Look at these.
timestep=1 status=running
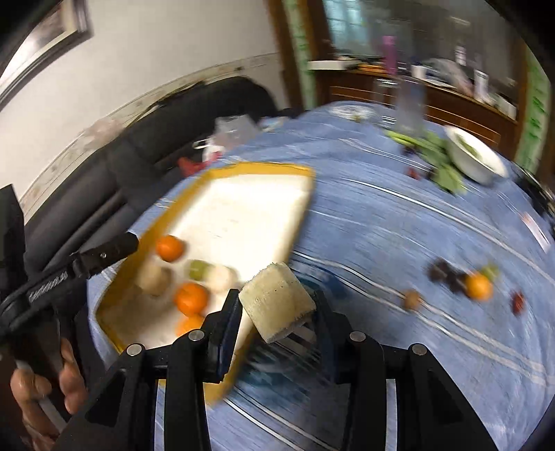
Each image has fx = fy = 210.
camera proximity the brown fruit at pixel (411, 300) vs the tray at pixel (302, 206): brown fruit
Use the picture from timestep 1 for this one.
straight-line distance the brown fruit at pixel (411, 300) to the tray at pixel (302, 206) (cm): 15
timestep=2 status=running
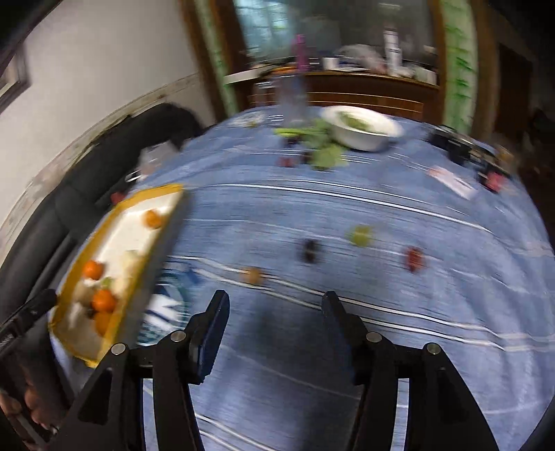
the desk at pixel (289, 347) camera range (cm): 17
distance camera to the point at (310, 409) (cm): 13
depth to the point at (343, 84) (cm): 81
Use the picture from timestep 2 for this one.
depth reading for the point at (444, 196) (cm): 25
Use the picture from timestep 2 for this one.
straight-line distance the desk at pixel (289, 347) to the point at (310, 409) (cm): 6
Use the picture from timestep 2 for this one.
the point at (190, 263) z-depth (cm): 26
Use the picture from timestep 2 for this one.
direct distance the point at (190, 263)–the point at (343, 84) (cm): 107
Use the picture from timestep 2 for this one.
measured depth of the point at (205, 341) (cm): 7
